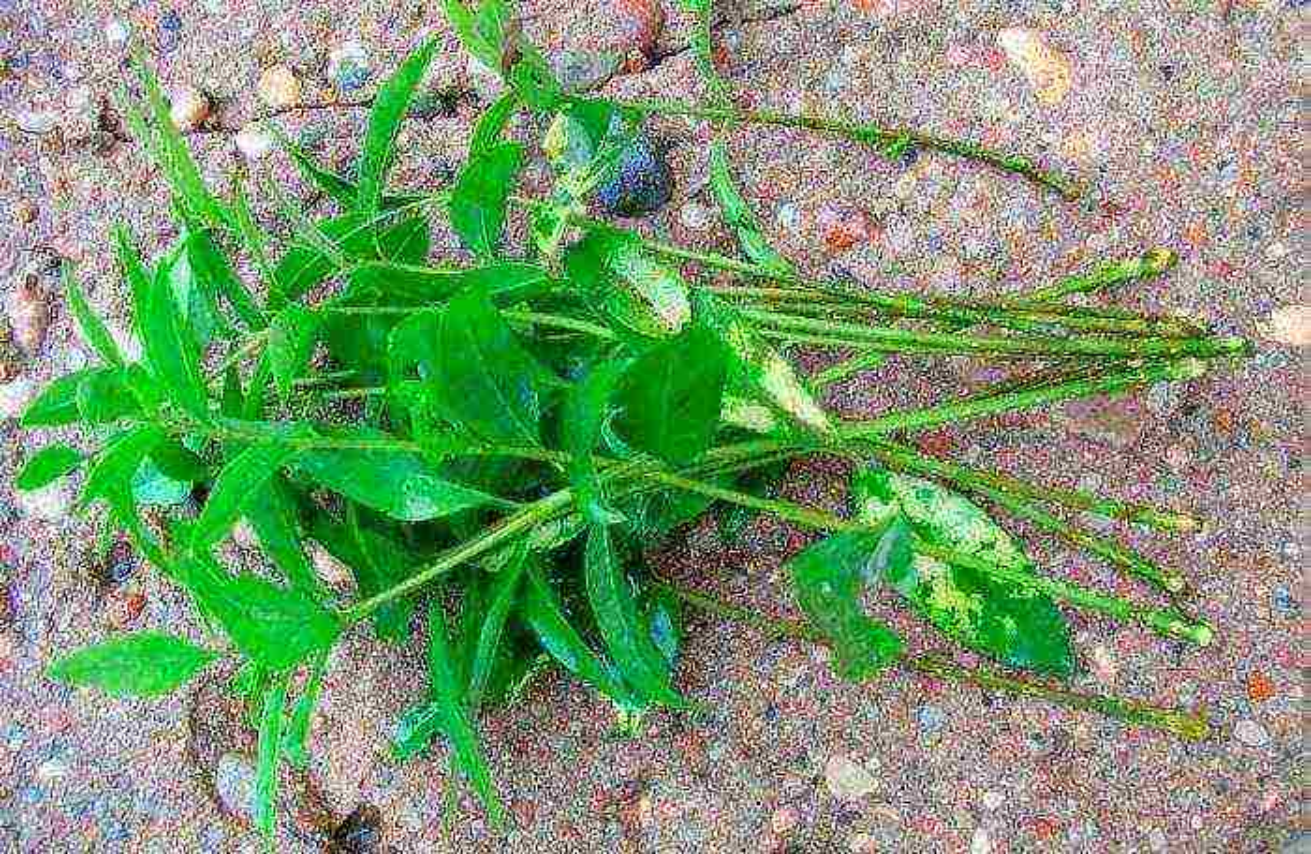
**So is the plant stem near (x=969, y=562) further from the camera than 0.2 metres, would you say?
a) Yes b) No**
a)

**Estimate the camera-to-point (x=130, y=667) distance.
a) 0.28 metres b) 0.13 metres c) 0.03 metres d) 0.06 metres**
a)

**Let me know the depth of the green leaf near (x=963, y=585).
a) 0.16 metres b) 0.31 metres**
b)

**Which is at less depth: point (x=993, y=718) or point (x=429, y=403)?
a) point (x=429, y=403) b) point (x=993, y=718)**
a)

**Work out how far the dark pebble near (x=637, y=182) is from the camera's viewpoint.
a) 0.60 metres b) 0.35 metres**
b)

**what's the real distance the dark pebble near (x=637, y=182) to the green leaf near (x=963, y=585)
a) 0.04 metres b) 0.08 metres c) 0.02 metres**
b)

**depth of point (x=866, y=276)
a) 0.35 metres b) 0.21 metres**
a)

